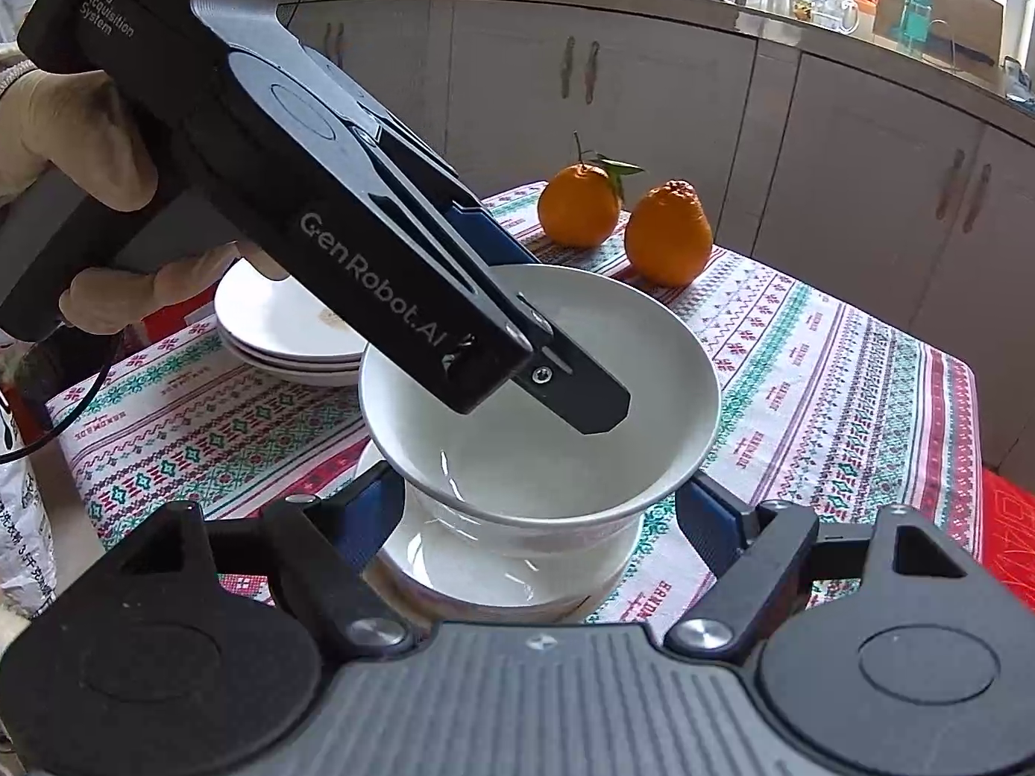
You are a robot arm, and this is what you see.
Prompt: narrower than 0.1 metres, the orange at pixel column 669, row 237? Yes or no?
Response: Yes.

Prompt: What is the depth value of the white bowl at pixel column 545, row 490?
Response: Maybe 0.166 metres.

